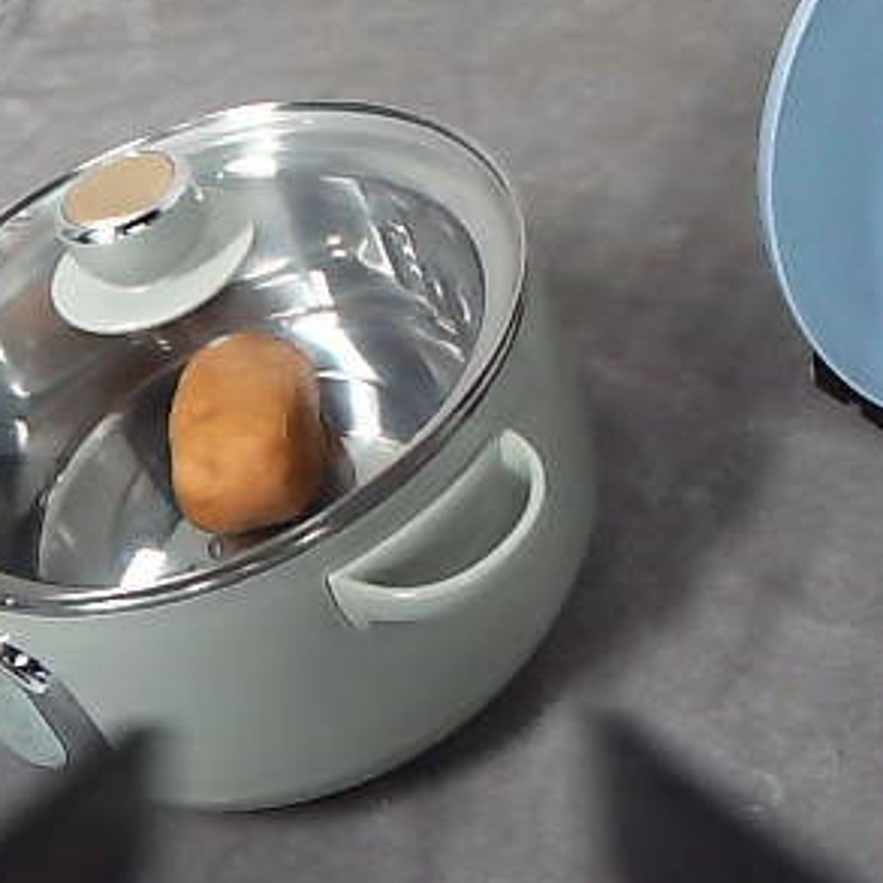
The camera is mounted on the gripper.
3 centimeters: is the potato wider than that? (Y/N)
Y

How far is the potato from me, looking through this camera? Tell me briefly.
About 48.1 centimeters.

